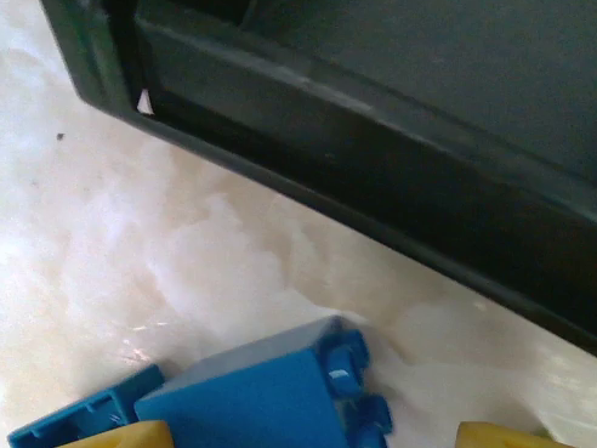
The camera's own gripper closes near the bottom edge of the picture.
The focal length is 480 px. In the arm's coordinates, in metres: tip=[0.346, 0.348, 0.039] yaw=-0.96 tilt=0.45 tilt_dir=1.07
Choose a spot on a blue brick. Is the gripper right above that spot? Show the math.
Blue brick: at (277, 427)
Spot straight below the gripper: (314, 446)
Gap right in the image ≈ -0.005 m
Gap up in the image ≈ 0.006 m
Image right, in the arm's axes = (cos(yaw), sin(yaw)) = (cos(-0.96), sin(-0.96)) = (0.574, -0.819)
Image up, in the arm's axes = (-sin(yaw), cos(yaw)) = (0.819, 0.574)
Move = gap right × image right + gap up × image up = -0.005 × (0.574, -0.819) + 0.006 × (0.819, 0.574) = (0.002, 0.008) m
Target = tip + move = (0.346, 0.348) + (0.002, 0.008) = (0.348, 0.356) m
Distance to move = √(0.002² + 0.008²) = 0.008 m
Lined up (within 0.02 m)? 0.008 < 0.02, so yes
